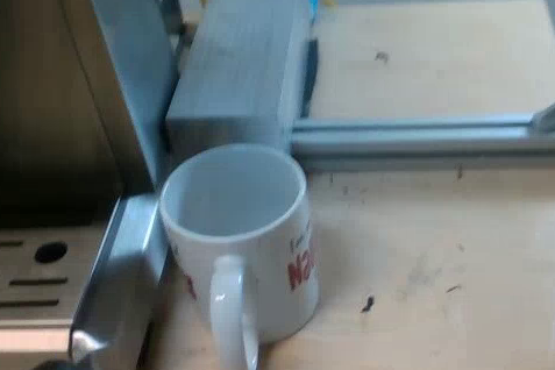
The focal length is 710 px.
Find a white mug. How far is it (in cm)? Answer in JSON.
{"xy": [242, 241], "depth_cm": 36.6}
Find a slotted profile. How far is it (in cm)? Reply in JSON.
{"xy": [452, 139], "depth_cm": 52.0}
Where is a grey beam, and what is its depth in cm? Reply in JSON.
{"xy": [242, 56], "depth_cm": 52.6}
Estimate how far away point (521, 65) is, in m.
0.627
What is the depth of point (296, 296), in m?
0.413
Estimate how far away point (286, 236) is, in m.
0.380
